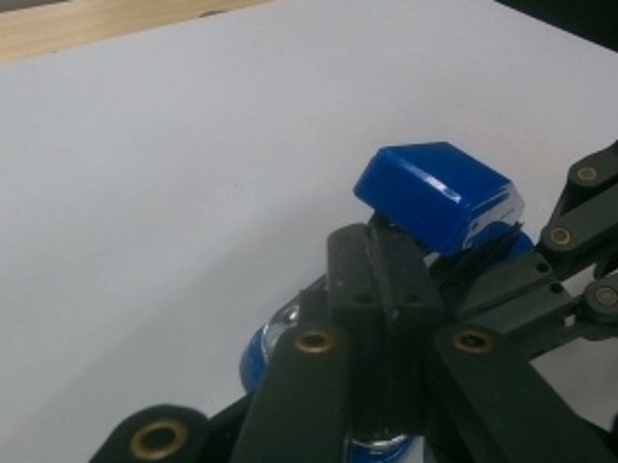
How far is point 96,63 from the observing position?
0.264 m

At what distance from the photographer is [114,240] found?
18.1 centimetres

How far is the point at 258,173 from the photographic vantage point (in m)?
0.223

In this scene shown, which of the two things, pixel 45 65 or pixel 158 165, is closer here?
pixel 158 165

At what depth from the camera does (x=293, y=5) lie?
37.6 cm

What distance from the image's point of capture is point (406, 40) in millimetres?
368

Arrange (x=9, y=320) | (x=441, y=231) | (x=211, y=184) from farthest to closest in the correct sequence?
(x=211, y=184) → (x=9, y=320) → (x=441, y=231)

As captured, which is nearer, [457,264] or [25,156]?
[457,264]

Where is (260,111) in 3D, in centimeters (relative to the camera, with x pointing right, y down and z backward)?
(-2.6, -6.4, -26.1)

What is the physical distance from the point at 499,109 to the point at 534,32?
0.186m

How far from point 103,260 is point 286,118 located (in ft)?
0.421

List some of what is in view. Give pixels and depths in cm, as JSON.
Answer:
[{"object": "stapler", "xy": [439, 196], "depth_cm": 10.7}]

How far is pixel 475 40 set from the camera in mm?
395

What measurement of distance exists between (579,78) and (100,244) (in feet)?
1.235

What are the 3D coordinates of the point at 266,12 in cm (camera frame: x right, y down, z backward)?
(-3.1, -16.2, -35.7)

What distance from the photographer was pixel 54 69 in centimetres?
25.2

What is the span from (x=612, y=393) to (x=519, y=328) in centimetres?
9.5

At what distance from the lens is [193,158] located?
0.731 feet
